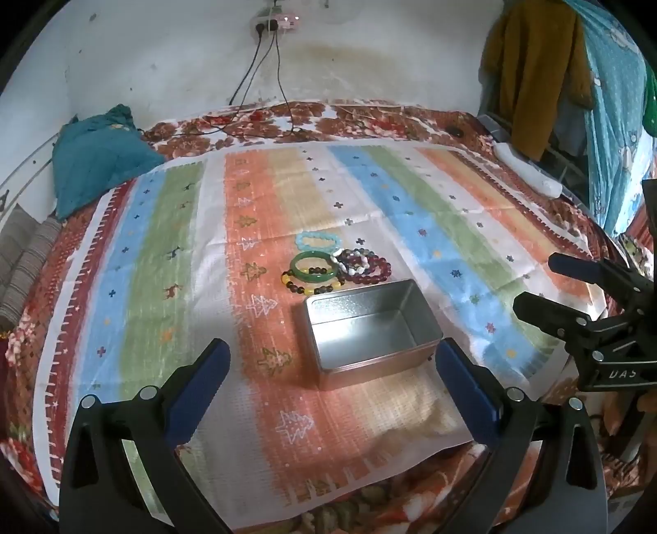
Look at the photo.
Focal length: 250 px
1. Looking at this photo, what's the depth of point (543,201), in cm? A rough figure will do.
Point (543,201) has a depth from the camera of 71 centimetres.
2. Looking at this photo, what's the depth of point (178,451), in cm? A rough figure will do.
Point (178,451) has a depth from the camera of 18 centimetres.
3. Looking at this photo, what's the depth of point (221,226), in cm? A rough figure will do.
Point (221,226) has a depth from the camera of 43 centimetres.
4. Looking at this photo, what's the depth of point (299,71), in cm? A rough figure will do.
Point (299,71) has a depth from the camera of 79 centimetres.
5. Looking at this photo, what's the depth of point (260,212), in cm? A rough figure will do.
Point (260,212) has a depth from the camera of 47 centimetres.
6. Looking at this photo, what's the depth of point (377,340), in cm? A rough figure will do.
Point (377,340) has a depth from the camera of 31 centimetres.
